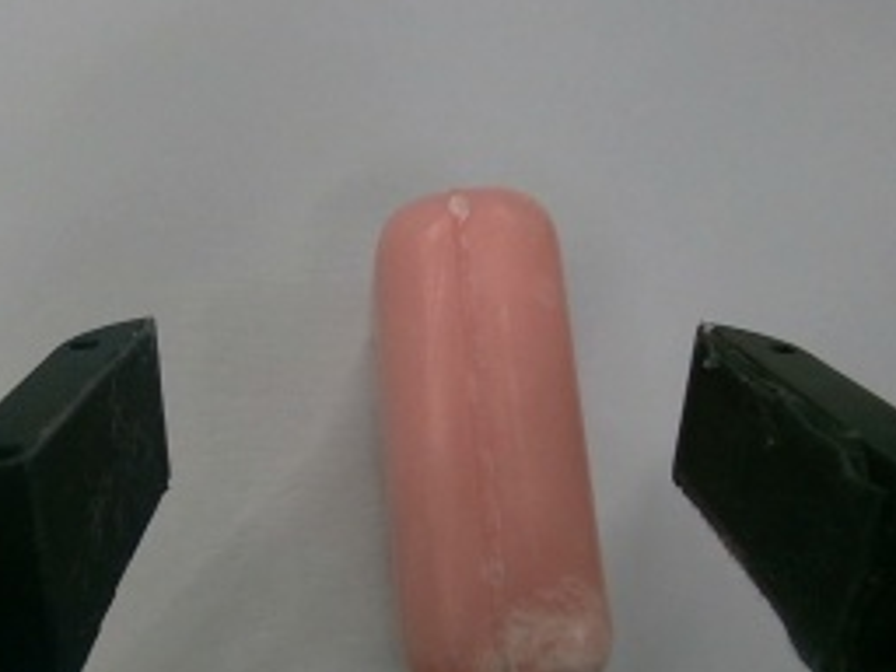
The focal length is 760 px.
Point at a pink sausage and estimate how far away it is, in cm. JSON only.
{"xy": [488, 470], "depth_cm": 10.8}
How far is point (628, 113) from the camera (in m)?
0.182
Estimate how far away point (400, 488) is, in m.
0.116
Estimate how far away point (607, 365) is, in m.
0.167
